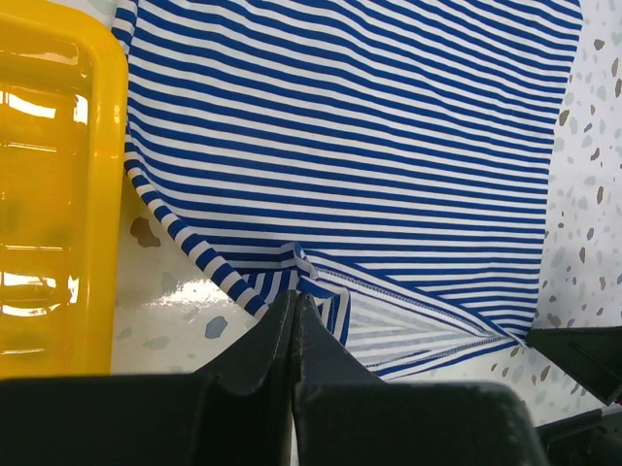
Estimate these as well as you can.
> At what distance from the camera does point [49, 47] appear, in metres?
It's roughly 0.142 m from the lens.
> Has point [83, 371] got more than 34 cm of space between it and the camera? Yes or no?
No
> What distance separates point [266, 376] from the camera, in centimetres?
7.1 cm, roughly.
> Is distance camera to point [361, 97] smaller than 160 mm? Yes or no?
No
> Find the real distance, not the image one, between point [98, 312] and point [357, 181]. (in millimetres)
roughly 180 mm
